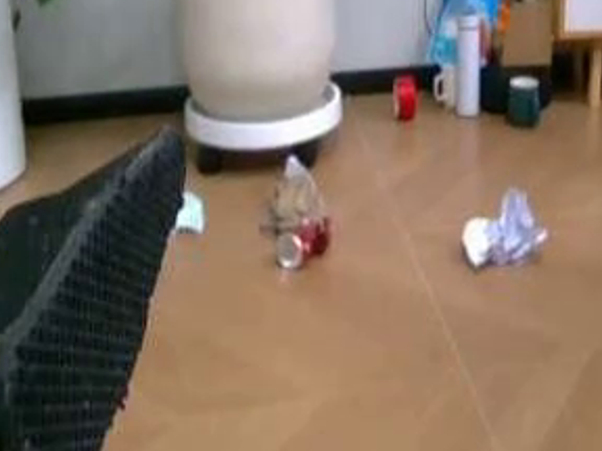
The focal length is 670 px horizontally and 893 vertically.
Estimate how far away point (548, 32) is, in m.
1.962
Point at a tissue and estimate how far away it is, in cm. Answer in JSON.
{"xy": [504, 234], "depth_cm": 127.8}
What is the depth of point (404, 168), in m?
1.664
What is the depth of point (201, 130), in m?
1.615
